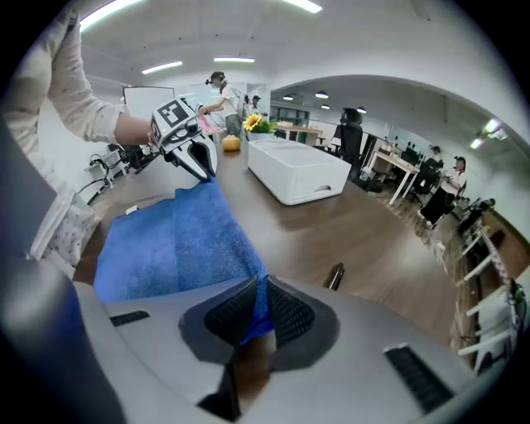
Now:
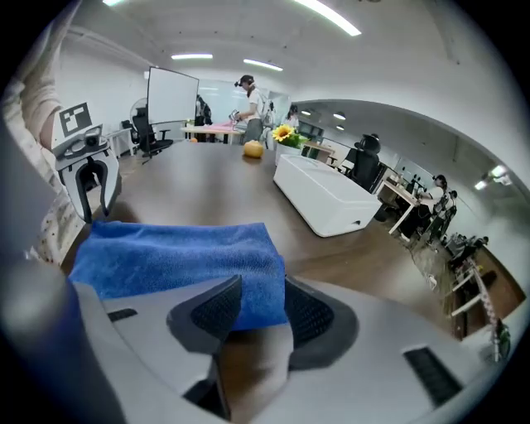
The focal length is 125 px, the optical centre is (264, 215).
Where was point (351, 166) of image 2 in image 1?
[339, 142]
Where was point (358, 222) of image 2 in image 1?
[327, 187]
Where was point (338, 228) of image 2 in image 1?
[301, 194]
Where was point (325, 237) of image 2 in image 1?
[292, 205]
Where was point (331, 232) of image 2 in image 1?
[296, 199]
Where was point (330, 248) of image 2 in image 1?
[296, 213]
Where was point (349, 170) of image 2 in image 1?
[339, 147]
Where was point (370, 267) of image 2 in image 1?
[343, 227]
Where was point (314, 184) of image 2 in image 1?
[272, 159]
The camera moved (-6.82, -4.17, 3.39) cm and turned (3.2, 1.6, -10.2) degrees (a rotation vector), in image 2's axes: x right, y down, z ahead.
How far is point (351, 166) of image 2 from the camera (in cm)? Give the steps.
In image 1: (339, 142)
Lens distortion: too large to triangulate
Estimated depth: about 205.4 cm
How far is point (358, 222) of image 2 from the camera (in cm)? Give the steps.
In image 1: (327, 187)
Lens distortion: too large to triangulate
Estimated depth: about 26.4 cm
